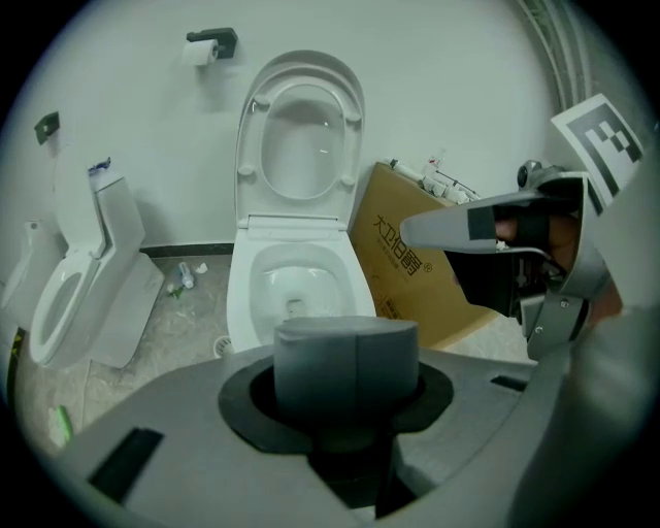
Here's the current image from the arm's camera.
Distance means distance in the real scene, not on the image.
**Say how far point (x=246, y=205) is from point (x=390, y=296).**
66.4cm.

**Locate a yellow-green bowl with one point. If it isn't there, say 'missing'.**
missing

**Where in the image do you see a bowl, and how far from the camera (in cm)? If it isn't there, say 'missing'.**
(x=293, y=289), 58.8cm

